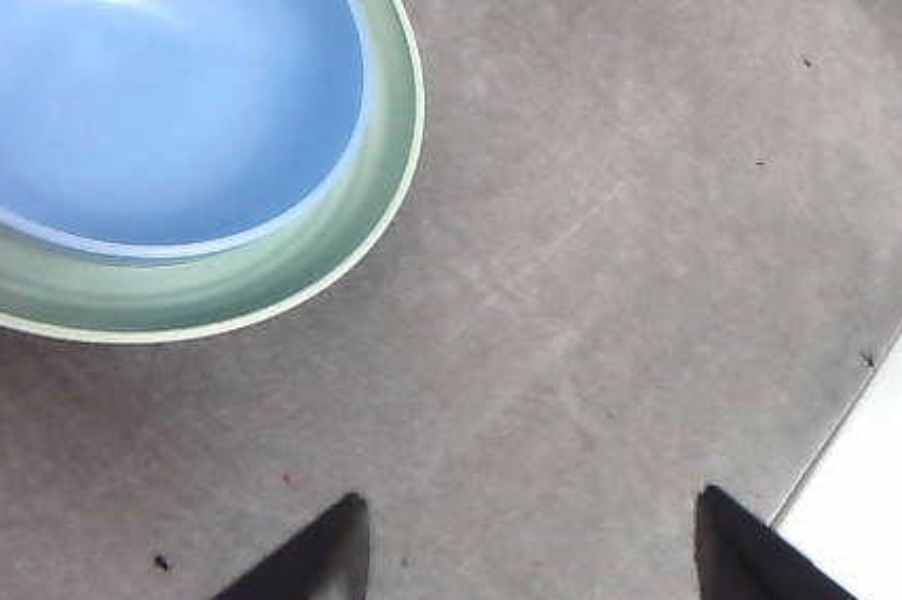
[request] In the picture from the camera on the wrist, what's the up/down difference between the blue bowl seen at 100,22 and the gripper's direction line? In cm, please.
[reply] up by 4.3 cm
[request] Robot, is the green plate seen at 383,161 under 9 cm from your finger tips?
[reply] no
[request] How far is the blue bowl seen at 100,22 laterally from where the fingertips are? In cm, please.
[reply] left by 14.1 cm
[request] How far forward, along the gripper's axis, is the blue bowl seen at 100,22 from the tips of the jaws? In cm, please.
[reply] 21.6 cm
